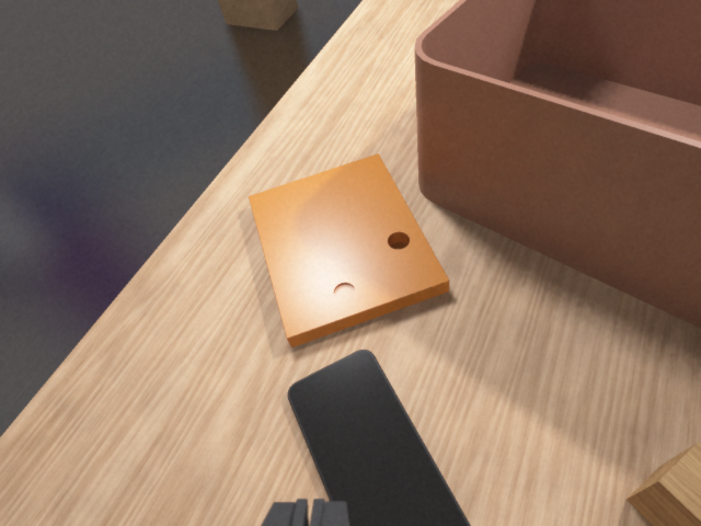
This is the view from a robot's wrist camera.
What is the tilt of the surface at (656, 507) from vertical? 0°
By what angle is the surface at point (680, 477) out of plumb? 90°
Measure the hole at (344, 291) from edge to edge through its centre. 0.019m
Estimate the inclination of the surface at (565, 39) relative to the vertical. 0°
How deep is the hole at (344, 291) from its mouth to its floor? 0.003m
